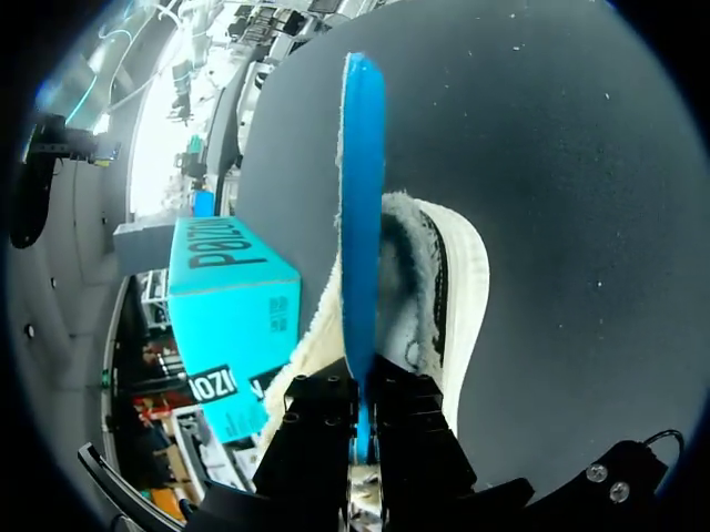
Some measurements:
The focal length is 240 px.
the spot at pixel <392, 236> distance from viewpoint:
0.11 meters
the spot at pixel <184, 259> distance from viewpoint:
0.23 meters
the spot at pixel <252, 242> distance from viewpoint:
0.35 meters
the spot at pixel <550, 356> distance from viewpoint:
0.09 meters
